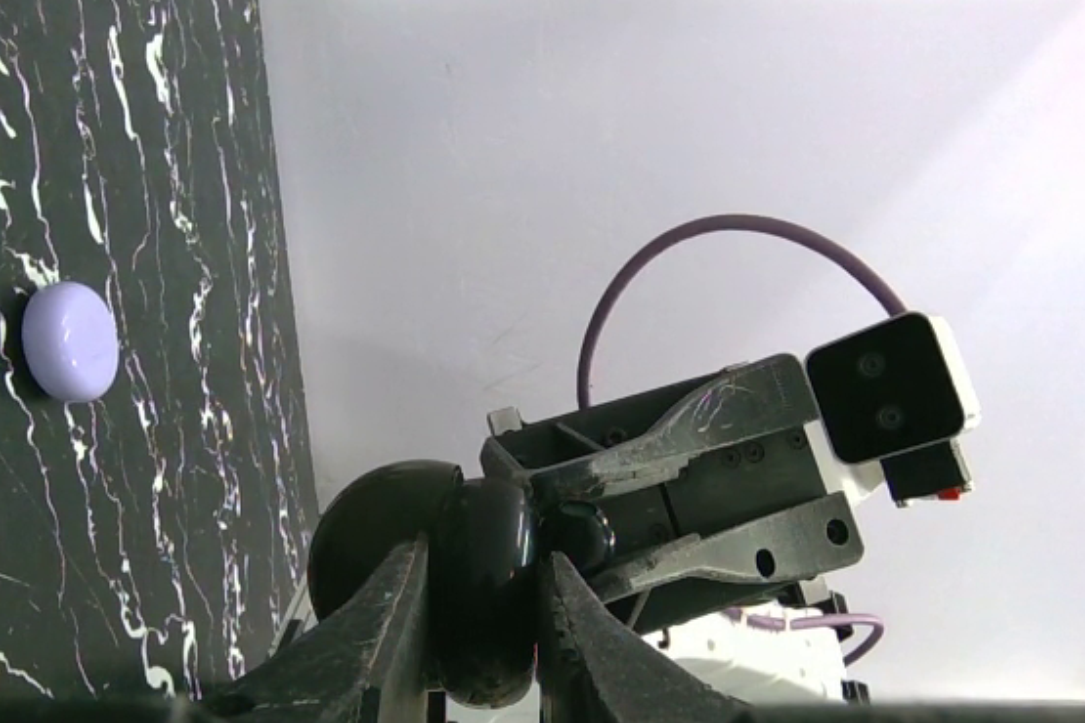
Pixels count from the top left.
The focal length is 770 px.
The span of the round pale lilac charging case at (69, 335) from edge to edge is 4.0 cm.
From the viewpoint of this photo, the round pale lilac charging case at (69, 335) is 29.9 cm away.
